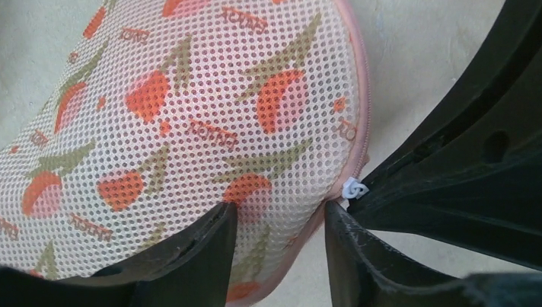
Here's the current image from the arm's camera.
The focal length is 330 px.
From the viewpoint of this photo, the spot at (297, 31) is 14.0 cm away.
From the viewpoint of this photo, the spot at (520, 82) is 7.0 cm away.
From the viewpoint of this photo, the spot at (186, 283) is 7.9 cm away.
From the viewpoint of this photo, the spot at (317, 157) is 13.7 cm away.
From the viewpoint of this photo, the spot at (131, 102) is 15.5 cm away.
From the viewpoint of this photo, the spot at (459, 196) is 10.5 cm away.
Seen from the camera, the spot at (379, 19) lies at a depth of 21.7 cm.
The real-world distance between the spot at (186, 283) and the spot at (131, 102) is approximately 10.3 cm.
